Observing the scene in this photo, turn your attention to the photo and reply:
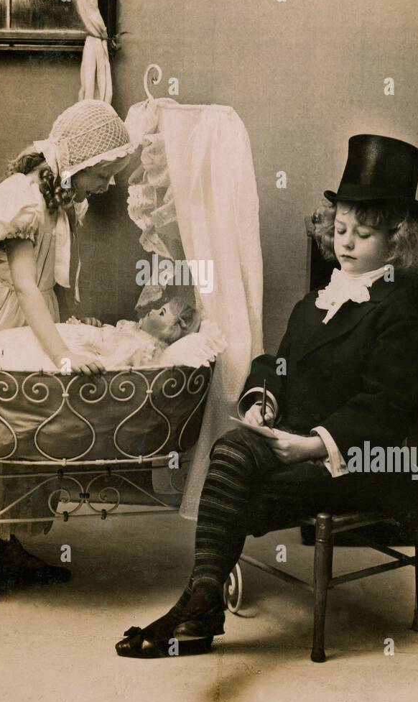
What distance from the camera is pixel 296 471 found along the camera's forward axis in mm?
2335

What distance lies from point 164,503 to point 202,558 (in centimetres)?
41

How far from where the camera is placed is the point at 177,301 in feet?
8.61

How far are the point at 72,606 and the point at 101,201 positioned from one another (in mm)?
1093

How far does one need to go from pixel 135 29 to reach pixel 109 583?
1.51 metres

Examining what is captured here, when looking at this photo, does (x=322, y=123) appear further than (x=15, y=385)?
Yes

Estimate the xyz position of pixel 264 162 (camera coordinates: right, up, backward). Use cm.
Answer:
(16, 52, -268)

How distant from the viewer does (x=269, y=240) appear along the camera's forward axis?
2752 mm

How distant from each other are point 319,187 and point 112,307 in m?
0.67

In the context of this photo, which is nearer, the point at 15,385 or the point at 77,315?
the point at 15,385

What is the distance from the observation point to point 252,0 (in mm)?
2589

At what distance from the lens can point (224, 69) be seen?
2.63m

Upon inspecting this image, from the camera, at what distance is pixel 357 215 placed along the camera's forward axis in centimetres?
243

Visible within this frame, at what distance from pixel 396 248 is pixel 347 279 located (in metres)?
0.14

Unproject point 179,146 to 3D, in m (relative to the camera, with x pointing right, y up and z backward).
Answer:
(-0.08, 0.55, -2.57)

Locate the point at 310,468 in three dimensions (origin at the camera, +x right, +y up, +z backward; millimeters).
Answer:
(242, -281, -2338)

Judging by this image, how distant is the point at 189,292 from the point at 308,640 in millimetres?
938

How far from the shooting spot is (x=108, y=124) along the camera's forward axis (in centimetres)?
241

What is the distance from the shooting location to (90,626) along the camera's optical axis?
7.95ft

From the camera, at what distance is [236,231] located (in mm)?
2543
